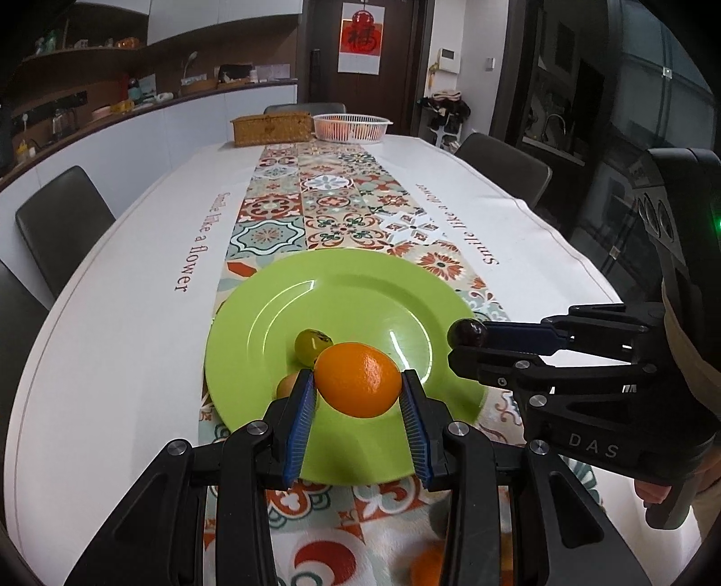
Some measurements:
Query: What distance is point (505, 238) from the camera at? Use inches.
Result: It's roughly 15.4 in from the lens.
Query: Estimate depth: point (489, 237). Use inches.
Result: Its depth is about 15.1 in.
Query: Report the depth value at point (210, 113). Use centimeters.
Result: Maybe 125.1 cm.
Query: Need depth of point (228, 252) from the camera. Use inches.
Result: It's roughly 12.1 in from the lens.
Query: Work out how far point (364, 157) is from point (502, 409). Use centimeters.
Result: approx 66.1 cm
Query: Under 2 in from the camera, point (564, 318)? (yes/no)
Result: no
